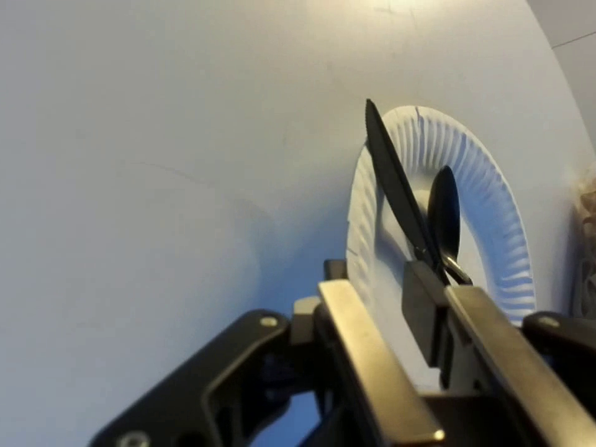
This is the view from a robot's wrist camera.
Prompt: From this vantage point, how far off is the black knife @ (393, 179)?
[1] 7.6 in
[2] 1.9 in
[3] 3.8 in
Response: [1] 7.6 in

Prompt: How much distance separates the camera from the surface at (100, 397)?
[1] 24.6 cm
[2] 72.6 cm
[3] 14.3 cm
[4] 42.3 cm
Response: [3] 14.3 cm

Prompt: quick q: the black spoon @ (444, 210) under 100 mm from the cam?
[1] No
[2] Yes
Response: [1] No

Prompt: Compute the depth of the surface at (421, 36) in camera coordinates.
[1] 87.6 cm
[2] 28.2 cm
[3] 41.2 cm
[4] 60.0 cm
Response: [2] 28.2 cm

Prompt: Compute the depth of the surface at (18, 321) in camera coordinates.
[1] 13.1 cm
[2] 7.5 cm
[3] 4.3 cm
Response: [1] 13.1 cm

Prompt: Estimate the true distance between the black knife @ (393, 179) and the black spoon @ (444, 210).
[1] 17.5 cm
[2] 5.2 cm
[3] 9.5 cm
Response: [2] 5.2 cm

